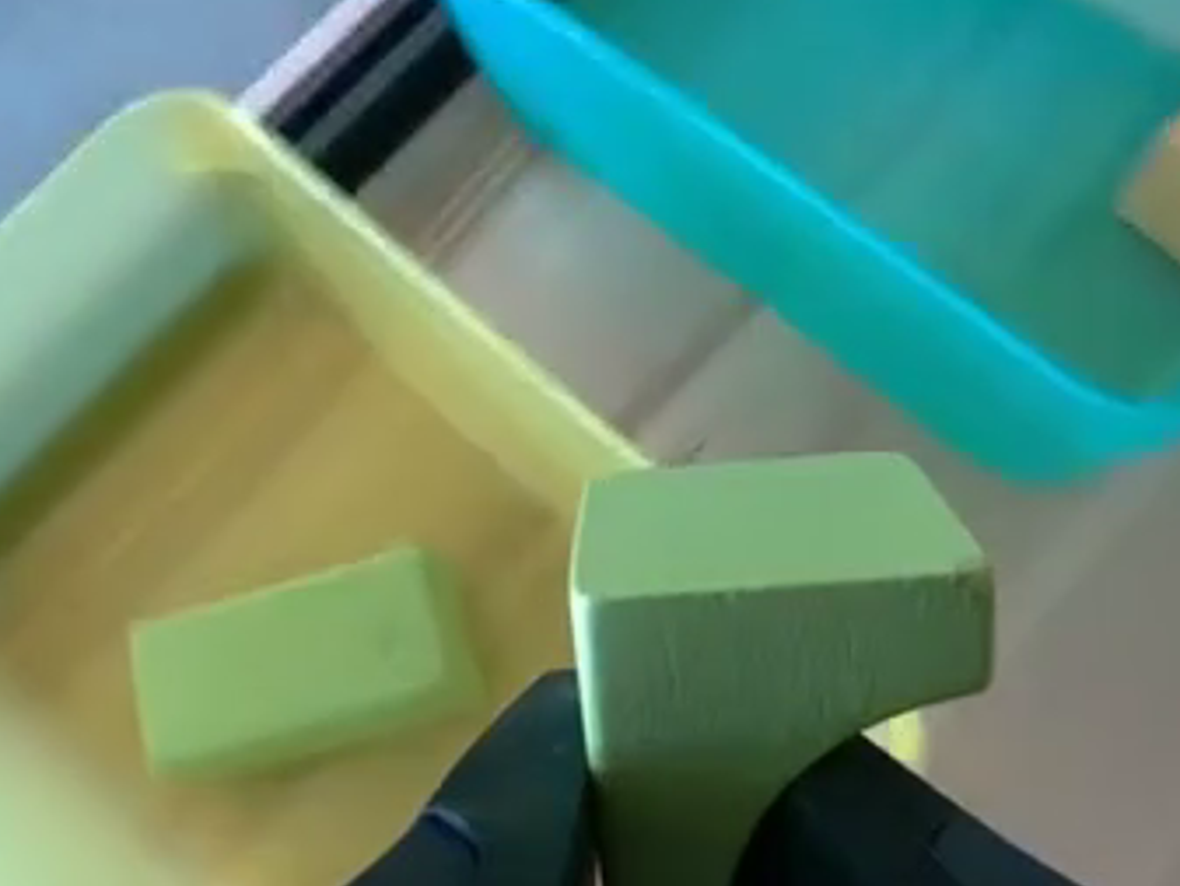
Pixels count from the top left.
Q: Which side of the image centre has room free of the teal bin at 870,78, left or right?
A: left
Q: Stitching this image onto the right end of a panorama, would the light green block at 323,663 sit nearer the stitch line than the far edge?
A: yes
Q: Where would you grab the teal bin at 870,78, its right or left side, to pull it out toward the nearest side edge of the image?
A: right
